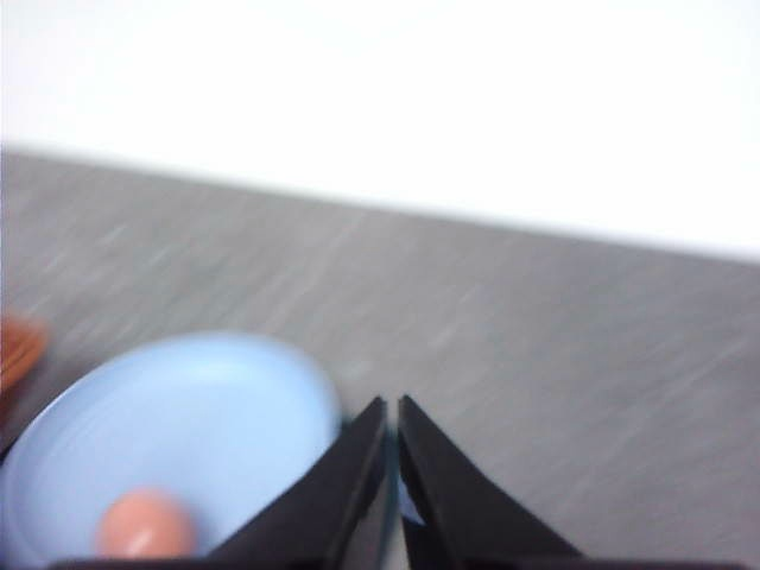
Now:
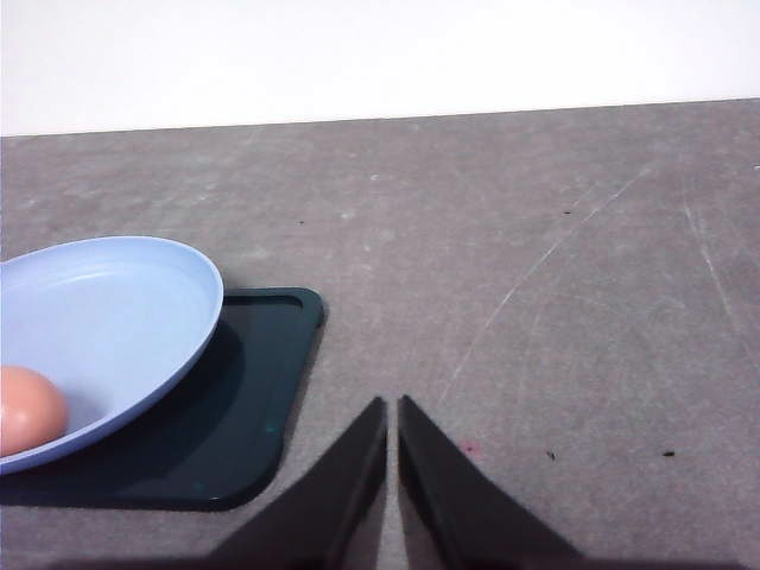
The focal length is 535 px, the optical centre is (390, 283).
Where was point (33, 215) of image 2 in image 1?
[157, 276]
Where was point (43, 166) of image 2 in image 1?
[167, 216]
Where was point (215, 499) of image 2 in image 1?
out of view
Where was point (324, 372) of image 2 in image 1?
hidden
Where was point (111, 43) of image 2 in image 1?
[249, 113]
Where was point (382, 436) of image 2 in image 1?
on the gripper
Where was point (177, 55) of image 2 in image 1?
[306, 136]
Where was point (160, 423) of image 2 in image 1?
hidden
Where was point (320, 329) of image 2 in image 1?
hidden
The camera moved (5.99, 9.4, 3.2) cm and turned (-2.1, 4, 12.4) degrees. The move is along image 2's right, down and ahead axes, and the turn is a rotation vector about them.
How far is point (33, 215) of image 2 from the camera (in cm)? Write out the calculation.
In image 1: (157, 276)
Lens distortion: small
Corrected for the turn = (157, 276) rotated by (2.1, -4, -12.4) degrees = (114, 312)
Shift in y = 312 - 215 = 97 px
Pixels from centre = 312 - 283 = 29 px
Depth = (focal length * move down - pixels from centre * move ahead) / shift = (535 * 9.4 - 29 * 3.2) / 97 = (5029 - 92.8) / 97 = 4936.2 / 97 = 50.9 cm
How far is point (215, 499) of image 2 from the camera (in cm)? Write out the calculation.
In image 1: out of view, so can't triangulate
Estimated depth ≈ 23.7 cm
